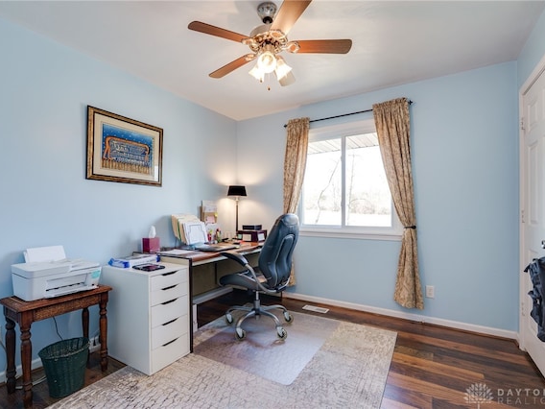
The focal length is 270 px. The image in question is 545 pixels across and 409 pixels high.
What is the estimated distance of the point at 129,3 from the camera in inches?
64.7

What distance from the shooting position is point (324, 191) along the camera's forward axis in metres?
3.34

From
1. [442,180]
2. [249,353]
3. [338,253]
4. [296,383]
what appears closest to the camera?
[296,383]

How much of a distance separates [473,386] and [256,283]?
5.35 feet

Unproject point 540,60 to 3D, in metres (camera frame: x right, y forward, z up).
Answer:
(1.79, 1.84, 0.96)

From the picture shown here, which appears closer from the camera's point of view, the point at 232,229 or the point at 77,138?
the point at 77,138

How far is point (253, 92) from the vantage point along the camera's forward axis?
2973mm

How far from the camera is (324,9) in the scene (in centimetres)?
172

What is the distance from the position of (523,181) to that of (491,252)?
0.66 metres

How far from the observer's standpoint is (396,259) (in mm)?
2844

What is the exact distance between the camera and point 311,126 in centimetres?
334

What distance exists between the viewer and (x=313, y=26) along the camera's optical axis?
1.89 m

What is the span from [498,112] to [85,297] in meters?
3.63

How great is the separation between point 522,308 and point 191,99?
12.4ft

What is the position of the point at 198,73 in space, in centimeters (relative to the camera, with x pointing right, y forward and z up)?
(-71, 252, 125)

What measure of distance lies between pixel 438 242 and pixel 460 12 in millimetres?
1902

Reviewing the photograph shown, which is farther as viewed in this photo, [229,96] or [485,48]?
[229,96]

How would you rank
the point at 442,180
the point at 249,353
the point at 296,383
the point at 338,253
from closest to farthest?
1. the point at 296,383
2. the point at 249,353
3. the point at 442,180
4. the point at 338,253

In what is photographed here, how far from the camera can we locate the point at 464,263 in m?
2.57

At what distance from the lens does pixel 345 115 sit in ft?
10.3

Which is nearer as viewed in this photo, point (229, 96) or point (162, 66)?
point (162, 66)

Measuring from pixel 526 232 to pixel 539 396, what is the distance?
1.15 meters

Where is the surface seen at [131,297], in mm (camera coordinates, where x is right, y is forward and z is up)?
(-1026, 1912, -675)
